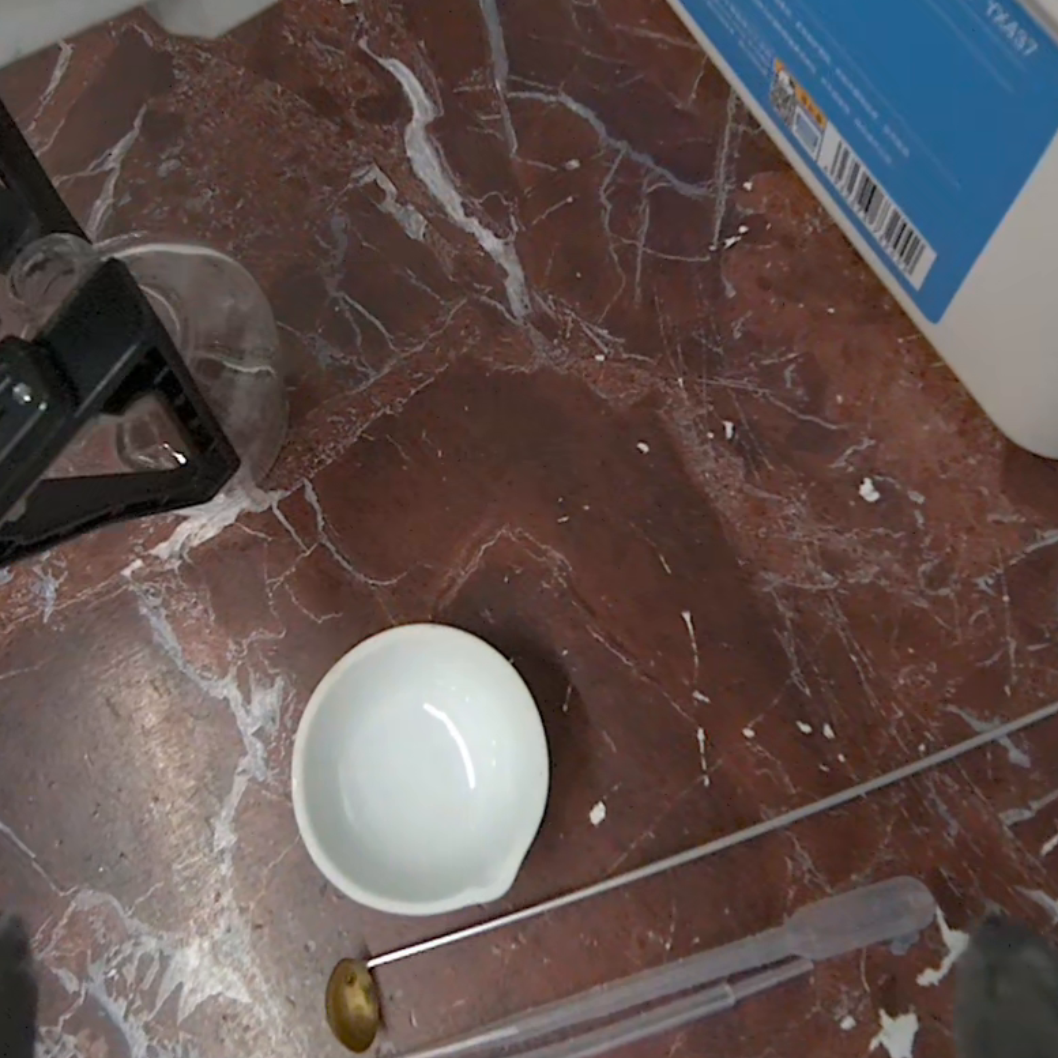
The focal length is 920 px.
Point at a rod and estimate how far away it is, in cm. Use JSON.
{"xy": [994, 734], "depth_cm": 23.5}
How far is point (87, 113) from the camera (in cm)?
35.0
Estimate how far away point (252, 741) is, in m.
0.264
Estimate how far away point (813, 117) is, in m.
0.261
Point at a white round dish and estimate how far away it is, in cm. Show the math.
Position in the image: (422, 734)
Edges: (292, 770), (548, 770)
Apparent size = 548 - 292 = 256 px
Real size ≈ 6.6 cm
Distance = focal length · real size / apparent size = 920 · 6.6 / 256 = 23.7 cm
